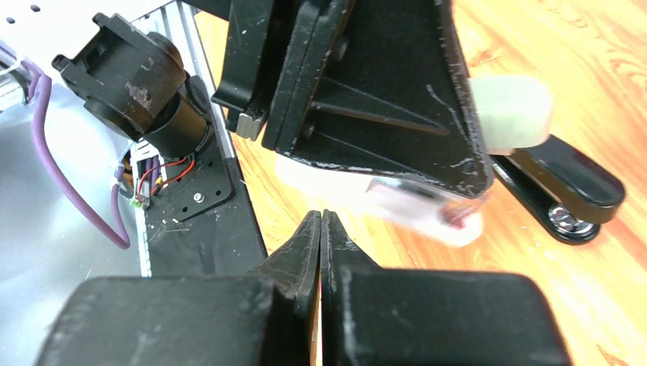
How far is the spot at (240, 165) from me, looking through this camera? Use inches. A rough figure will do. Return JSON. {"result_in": 14}
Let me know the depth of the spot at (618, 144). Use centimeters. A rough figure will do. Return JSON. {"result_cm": 27}
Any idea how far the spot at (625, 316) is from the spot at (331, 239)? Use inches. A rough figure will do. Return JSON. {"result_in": 10}
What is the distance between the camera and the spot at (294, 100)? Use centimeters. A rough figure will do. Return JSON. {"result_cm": 9}
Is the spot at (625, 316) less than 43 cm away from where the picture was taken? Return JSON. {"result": true}
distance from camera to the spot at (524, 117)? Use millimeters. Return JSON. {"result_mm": 109}
